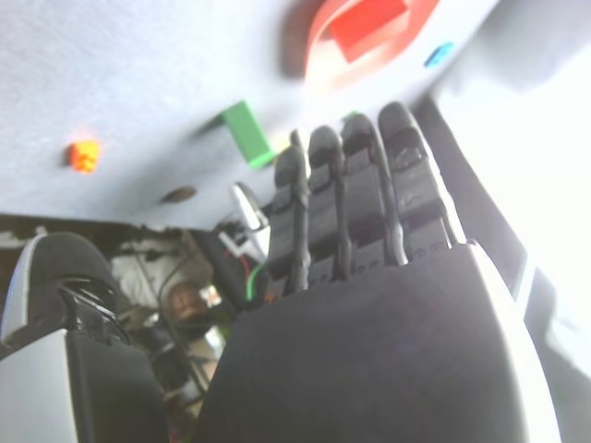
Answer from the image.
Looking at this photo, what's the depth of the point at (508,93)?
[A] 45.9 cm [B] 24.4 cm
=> [A] 45.9 cm
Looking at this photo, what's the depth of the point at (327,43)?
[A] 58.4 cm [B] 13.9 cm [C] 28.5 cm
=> [C] 28.5 cm
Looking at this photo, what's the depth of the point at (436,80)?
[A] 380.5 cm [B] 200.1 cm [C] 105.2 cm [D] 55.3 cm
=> [D] 55.3 cm
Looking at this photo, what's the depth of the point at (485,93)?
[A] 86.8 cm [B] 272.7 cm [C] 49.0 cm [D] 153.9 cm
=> [C] 49.0 cm
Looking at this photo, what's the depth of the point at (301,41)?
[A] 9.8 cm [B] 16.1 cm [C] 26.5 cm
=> [C] 26.5 cm
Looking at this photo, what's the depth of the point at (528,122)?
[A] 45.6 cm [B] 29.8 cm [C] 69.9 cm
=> [A] 45.6 cm
